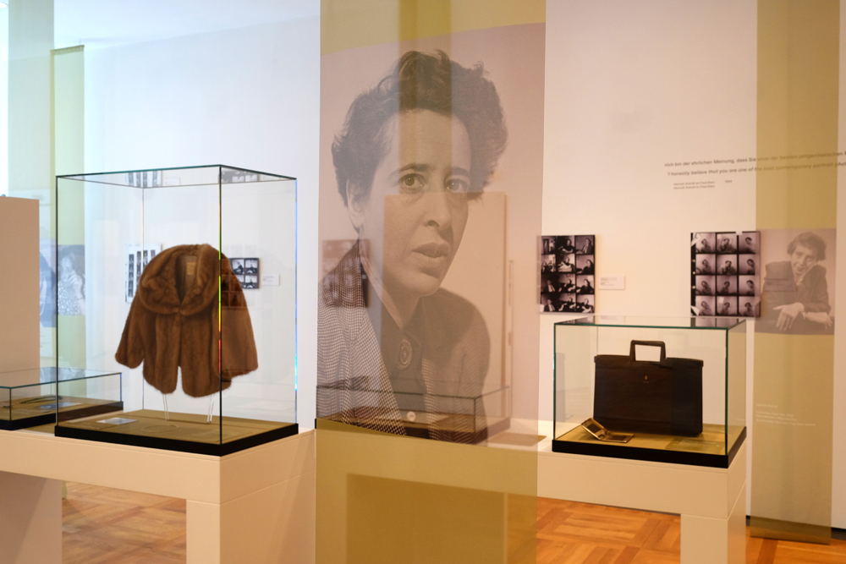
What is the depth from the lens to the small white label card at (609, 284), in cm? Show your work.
Opposite edges: (598, 283), (624, 283)
Actual size parallel to the image plane ≈ 19.3 cm
Size in the image = 624 - 598 = 26 px
Focal length ≈ 690 px
Depth = focal length * actual size / size in the image = 690 * 19.3 / 26 = 512.2 cm
